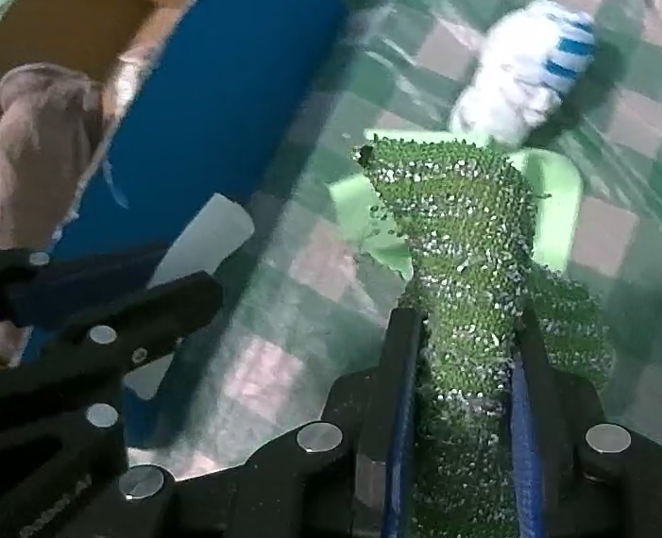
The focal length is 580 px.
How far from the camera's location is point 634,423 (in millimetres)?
236

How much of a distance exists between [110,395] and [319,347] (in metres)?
0.164

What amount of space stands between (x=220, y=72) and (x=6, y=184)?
0.509 feet

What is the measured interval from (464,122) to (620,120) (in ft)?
0.285

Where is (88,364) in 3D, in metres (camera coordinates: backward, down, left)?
(-0.129, 0.024, 0.058)

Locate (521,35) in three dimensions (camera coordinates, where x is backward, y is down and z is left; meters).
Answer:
(-0.254, -0.113, -0.090)

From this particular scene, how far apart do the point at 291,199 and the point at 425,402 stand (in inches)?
8.63

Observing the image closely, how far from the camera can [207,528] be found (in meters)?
0.073

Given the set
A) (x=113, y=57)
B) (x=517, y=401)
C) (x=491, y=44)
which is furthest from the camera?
(x=113, y=57)

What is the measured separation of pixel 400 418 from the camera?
8.4 cm

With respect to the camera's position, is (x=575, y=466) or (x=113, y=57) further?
(x=113, y=57)

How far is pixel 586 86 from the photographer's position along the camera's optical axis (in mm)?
283

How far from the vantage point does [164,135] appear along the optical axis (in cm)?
26.4

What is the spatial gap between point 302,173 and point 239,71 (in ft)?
0.213

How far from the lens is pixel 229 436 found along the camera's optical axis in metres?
0.287

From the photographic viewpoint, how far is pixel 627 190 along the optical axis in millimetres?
265

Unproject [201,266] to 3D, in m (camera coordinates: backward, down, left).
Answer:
(-0.178, 0.000, 0.040)

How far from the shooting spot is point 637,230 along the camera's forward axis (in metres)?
0.259

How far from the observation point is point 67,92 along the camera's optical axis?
14.61 inches

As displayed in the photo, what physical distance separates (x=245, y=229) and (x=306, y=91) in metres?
0.198

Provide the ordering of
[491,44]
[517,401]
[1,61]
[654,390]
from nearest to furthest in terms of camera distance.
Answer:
[517,401] → [654,390] → [491,44] → [1,61]

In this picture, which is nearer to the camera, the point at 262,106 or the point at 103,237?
the point at 103,237

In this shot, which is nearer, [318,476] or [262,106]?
[318,476]
